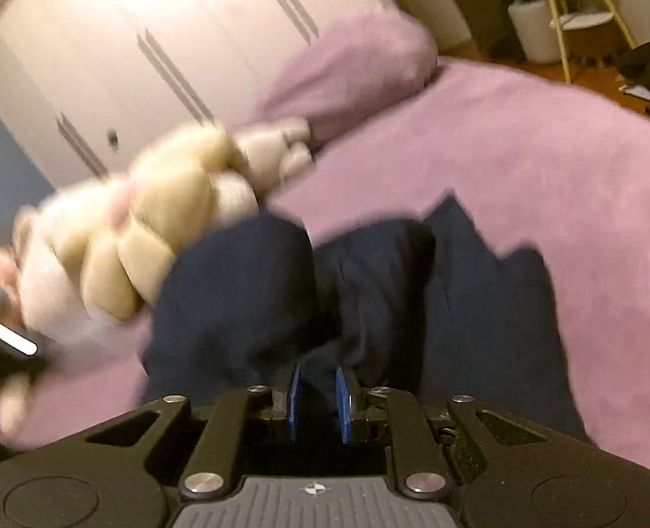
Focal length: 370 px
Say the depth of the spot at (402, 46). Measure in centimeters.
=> 74.9 cm
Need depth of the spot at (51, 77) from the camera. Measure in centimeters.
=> 180.8 cm
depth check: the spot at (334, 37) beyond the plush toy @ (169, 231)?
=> Yep
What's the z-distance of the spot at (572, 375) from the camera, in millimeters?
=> 188 mm
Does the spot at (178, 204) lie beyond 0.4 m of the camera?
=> Yep
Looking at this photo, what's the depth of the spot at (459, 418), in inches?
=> 3.0 in
